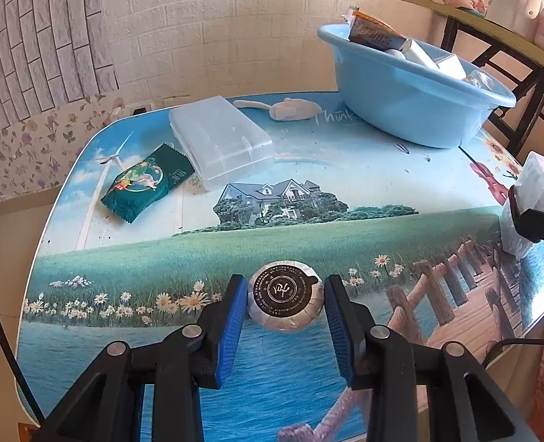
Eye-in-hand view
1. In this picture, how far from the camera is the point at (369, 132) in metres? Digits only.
0.254
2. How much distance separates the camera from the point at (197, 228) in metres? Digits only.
0.172
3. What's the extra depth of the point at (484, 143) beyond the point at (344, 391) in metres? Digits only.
0.161
